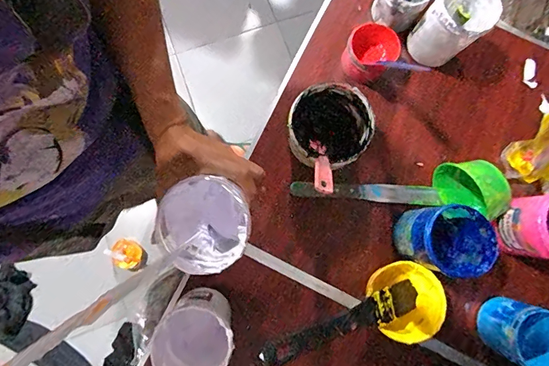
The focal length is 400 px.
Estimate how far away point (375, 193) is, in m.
0.688
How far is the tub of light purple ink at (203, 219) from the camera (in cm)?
45.3
